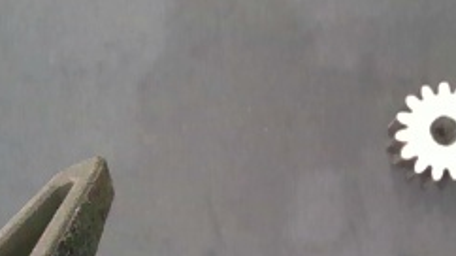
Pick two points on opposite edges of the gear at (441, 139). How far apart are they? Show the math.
True size: about 4.9 cm
Opposite edges: (439, 179), (446, 84)
Apparent size = sqrt((446 - 439)^2 + (179 - 84)^2) = 95 px
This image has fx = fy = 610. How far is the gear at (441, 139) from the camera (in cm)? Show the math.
Distance = focal length * true size / apparent size = 610 * 4.9 / 95 = 31.5 cm
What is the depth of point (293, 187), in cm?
33.8
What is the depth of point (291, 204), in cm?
33.7
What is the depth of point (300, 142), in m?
0.340
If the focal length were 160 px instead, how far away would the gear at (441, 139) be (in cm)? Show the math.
Distance = focal length * true size / apparent size = 160 * 4.9 / 95 = 8.3 cm
